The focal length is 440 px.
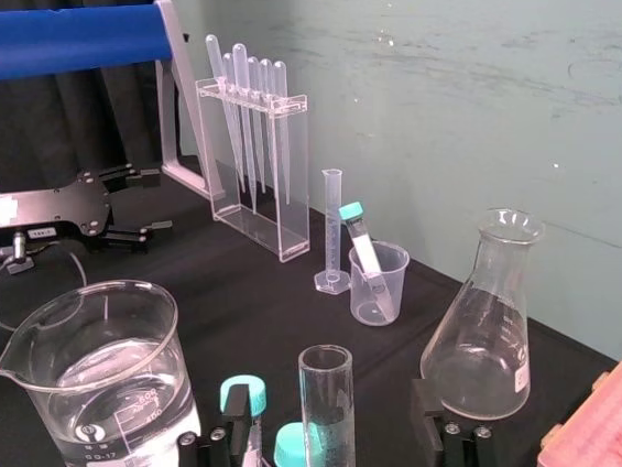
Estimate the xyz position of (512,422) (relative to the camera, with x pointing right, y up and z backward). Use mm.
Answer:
(153, -144, -327)

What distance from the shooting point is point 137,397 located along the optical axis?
240mm

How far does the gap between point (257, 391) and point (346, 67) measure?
79.3 centimetres

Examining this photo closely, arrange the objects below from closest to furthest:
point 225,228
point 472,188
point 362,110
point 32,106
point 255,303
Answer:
1. point 255,303
2. point 225,228
3. point 472,188
4. point 362,110
5. point 32,106

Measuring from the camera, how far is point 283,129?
1.519 feet

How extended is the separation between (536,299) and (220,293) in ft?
1.720

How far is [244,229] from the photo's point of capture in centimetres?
59.6

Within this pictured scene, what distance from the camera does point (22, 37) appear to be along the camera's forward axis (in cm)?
49.1

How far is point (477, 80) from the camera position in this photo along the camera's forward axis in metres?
0.668

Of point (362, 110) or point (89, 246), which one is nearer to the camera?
point (89, 246)

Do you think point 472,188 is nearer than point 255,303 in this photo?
No

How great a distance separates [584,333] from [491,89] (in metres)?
0.398

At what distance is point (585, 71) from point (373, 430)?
516 mm

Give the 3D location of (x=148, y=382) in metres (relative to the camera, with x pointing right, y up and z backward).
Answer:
(-0.093, -0.085, -0.243)

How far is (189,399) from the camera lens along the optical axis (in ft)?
0.958

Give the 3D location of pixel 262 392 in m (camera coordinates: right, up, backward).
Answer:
(-0.023, -0.074, -0.200)

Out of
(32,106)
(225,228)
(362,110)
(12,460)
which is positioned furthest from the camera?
(32,106)

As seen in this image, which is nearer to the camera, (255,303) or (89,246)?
(89,246)

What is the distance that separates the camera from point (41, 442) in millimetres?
322

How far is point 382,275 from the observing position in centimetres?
39.2

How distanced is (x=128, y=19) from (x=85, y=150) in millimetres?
551

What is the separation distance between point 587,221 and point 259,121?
472mm

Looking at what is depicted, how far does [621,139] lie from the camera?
54.6 centimetres
